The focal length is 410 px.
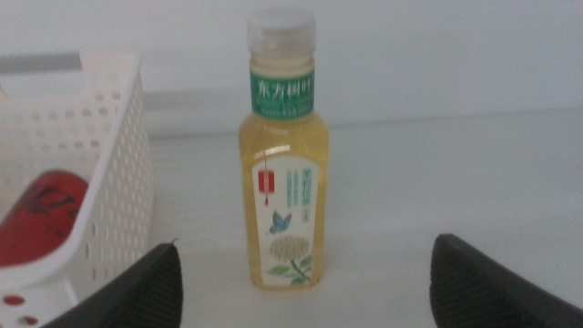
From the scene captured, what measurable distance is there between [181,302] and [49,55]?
1.092ft

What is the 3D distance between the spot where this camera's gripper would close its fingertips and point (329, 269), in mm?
240

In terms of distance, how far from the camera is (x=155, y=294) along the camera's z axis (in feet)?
0.32

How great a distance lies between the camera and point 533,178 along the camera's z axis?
0.45 m

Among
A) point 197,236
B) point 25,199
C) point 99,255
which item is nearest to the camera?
point 99,255

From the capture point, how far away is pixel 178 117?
0.52 metres

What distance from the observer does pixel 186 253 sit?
36.6cm

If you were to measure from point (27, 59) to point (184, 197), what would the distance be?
18.5 centimetres

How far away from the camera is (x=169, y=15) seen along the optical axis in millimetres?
450

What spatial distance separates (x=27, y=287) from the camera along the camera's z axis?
0.538 ft

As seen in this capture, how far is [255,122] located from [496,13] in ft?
1.28

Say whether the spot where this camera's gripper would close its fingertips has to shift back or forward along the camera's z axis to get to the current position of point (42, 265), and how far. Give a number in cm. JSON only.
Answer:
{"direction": "forward", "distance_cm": 4.6}

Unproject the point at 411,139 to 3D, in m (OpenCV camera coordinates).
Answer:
(0.146, -0.034, 0.525)

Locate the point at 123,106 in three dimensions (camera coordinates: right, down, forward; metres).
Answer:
(-0.118, -0.041, 0.282)

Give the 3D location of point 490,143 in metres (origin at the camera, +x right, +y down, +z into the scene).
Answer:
(0.241, -0.028, 0.515)

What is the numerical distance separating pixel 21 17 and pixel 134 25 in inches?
4.39

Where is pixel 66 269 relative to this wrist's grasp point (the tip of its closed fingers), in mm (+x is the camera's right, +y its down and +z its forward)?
(-99, 14, 52)

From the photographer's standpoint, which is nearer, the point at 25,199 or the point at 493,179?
the point at 25,199

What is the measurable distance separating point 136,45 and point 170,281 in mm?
419

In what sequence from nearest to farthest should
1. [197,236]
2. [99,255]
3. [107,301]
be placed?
1. [107,301]
2. [99,255]
3. [197,236]

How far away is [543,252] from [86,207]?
0.36m

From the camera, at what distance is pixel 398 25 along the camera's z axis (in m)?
0.49

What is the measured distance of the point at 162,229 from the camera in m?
0.39

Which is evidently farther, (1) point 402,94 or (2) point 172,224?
(1) point 402,94

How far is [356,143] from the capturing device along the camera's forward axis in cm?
51.7

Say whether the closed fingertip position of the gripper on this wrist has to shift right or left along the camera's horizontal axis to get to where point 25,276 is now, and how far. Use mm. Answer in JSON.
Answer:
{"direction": "left", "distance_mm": 110}
